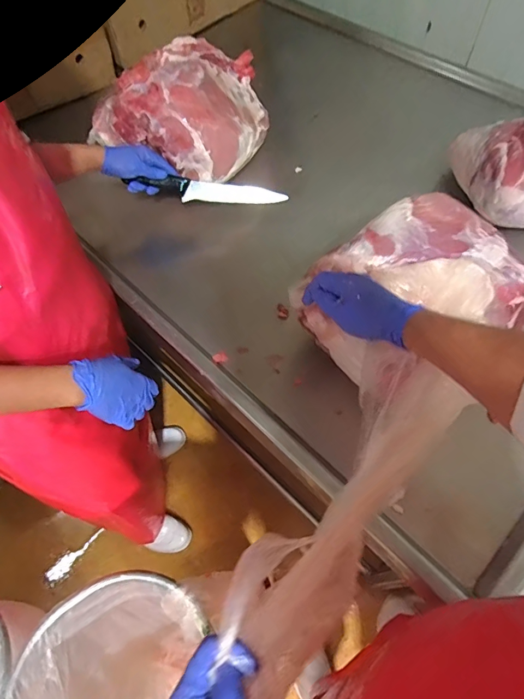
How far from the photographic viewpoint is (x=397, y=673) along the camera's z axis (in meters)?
0.333

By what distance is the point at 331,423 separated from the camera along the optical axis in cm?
71.7

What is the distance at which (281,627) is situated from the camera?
408mm

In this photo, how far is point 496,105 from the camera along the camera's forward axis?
110.9 centimetres

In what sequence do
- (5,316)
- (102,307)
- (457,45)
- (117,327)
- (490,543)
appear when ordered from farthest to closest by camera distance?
(457,45)
(117,327)
(102,307)
(490,543)
(5,316)

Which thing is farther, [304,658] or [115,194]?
[115,194]

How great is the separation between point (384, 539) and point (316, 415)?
0.213m

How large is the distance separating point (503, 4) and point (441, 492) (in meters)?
1.307

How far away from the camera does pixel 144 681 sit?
87.9 cm

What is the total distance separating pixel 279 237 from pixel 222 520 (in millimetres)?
1004

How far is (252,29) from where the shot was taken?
143.6 cm

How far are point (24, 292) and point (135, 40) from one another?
1050 mm

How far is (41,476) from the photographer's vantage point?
76.3 cm

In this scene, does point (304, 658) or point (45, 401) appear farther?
point (45, 401)

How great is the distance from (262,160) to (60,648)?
3.348 feet

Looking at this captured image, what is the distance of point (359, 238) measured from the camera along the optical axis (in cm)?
68.9

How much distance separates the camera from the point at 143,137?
0.841m

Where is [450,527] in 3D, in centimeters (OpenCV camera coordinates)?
(27.7, 26.1, 62.9)

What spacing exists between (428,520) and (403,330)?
12.67 inches

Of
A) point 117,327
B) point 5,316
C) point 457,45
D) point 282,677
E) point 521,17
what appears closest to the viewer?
point 282,677

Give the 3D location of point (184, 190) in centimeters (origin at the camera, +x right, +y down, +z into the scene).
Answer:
(-16.0, -32.9, 88.8)

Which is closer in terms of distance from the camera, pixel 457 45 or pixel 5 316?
pixel 5 316

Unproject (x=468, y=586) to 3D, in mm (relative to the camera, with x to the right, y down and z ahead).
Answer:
(284, 325, 587)
